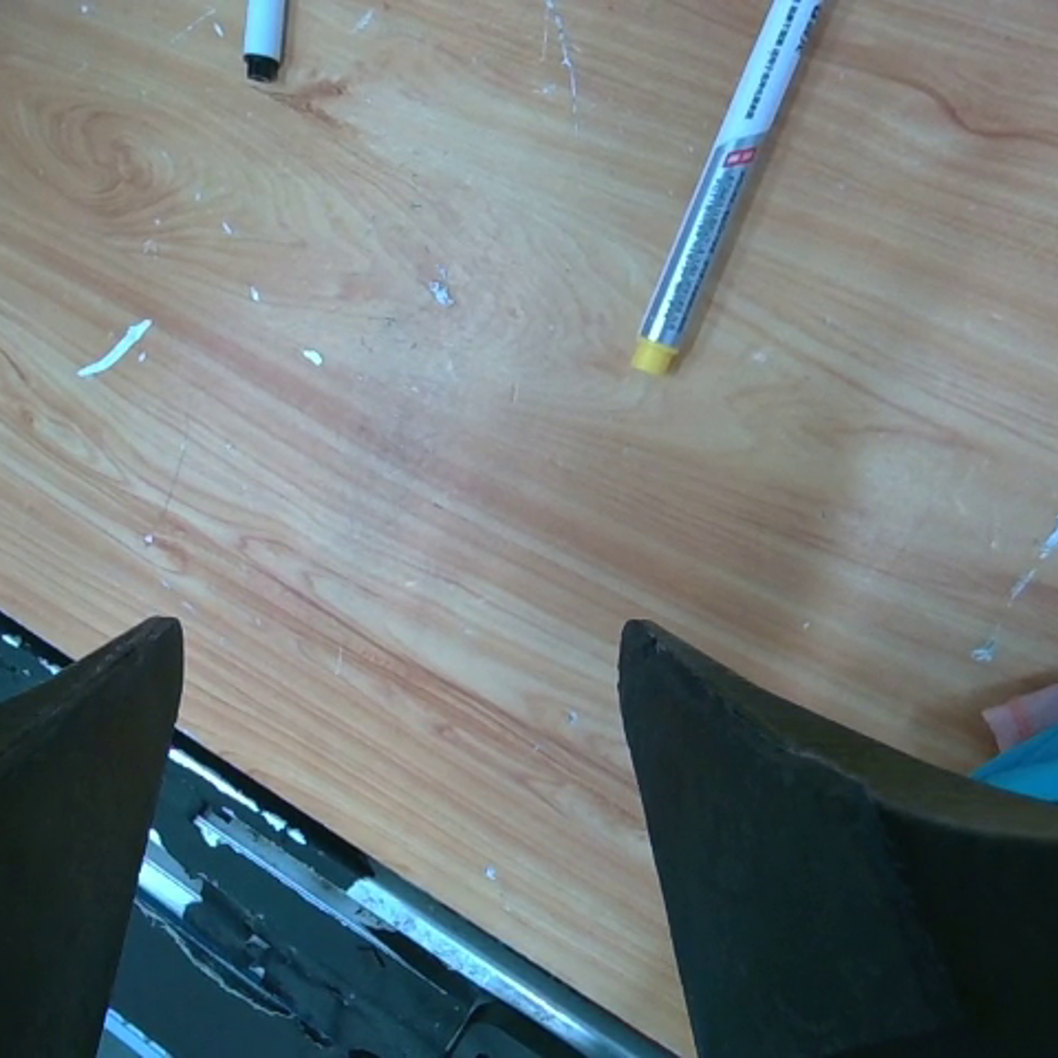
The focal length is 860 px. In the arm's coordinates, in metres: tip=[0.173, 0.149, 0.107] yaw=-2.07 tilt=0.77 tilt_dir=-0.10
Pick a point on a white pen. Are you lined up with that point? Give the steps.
White pen: pixel (258, 60)
Spot straight below the gripper: (506, 539)
Error right in the image ~ -0.070 m
Error up in the image ~ 0.130 m
Image right, in the arm's axes = (cos(yaw), sin(yaw)) = (cos(-2.07), sin(-2.07)) = (-0.479, -0.878)
Image up, in the arm's axes = (-sin(yaw), cos(yaw)) = (0.878, -0.479)
Move = error right * image right + error up * image up = -0.070 * (-0.479, -0.878) + 0.130 * (0.878, -0.479) = (0.148, -0.001) m
New position = tip + move = (0.173, 0.149) + (0.148, -0.001) = (0.321, 0.148) m
Length of the move = sqrt(0.148**2 + (-0.001)**2) = 0.148 m
Lined up (within 0.02 m)? 0.148 >= 0.02, so no
